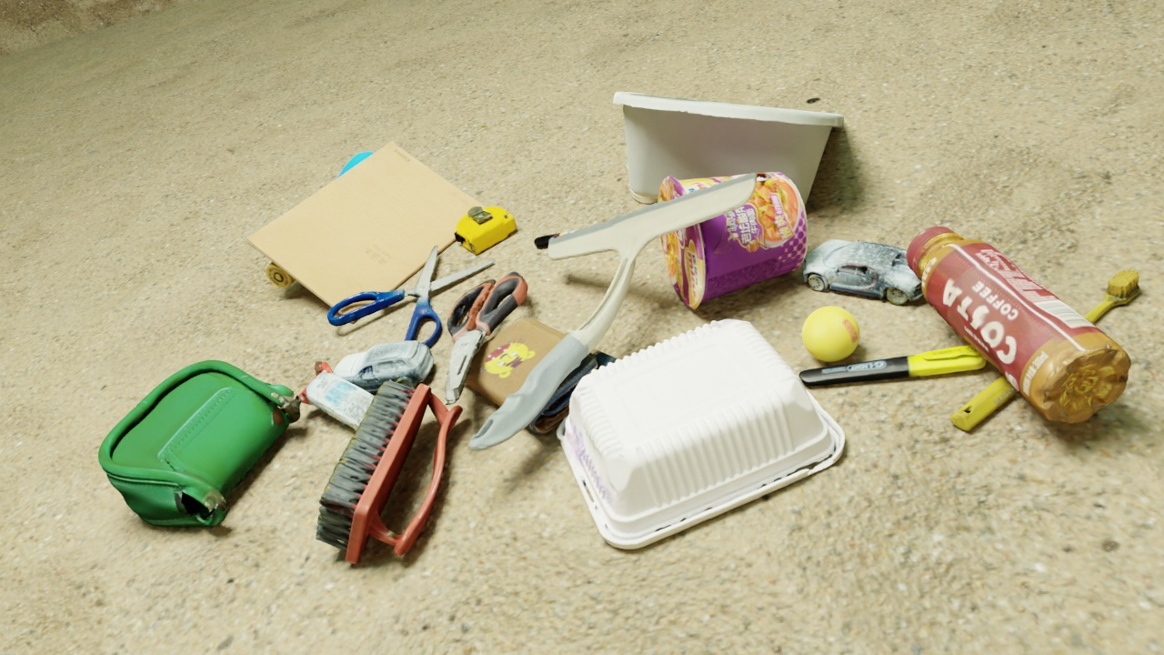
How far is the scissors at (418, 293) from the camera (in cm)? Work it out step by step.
Opposite edges: (328, 321), (494, 261)
Real span parallel to the image plane ≈ 17.0 cm
Apparent span = √((494 − 328)² + (321 − 261)²) = 177 px
Focal length ≈ 830 px
Depth = focal length × real span ÷ apparent span = 830 × 17.0 ÷ 177 = 79.7 cm
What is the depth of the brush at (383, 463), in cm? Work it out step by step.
Opposite edges: (433, 392), (345, 560)
Real span parallel to the image plane ≈ 13.7 cm
Apparent span = √((433 − 345)² + (560 − 392)²) = 190 px
Depth = focal length × real span ÷ apparent span = 830 × 13.7 ÷ 190 = 59.8 cm
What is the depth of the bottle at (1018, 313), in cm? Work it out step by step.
Opposite edges: (924, 231), (1106, 405)
Real span parallel to the image plane ≈ 16.6 cm
Apparent span = √((1106 − 924)² + (405 − 231)²) = 252 px
Depth = focal length × real span ÷ apparent span = 830 × 16.6 ÷ 252 = 54.7 cm
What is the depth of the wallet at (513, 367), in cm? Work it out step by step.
Opposite edges: (478, 348), (567, 411)
Real span parallel to the image plane ≈ 8.7 cm
Apparent span = √((567 − 478)² + (411 − 348)²) = 109 px
Depth = focal length × real span ÷ apparent span = 830 × 8.7 ÷ 109 = 66.2 cm
